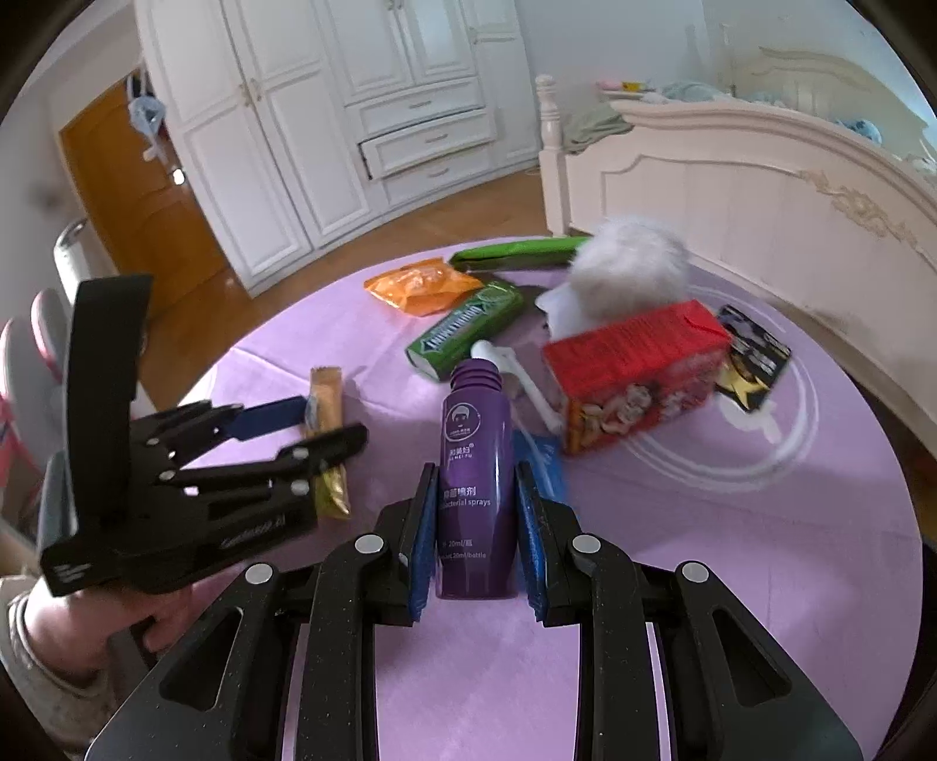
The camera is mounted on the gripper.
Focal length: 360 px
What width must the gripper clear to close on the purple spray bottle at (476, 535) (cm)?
2.3 cm.
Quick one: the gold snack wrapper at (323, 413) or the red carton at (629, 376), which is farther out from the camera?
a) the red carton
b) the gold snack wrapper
b
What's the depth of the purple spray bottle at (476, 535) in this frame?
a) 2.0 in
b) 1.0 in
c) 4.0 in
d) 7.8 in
c
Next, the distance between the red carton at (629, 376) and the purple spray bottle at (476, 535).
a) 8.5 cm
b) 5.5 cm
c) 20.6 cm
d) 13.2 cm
a
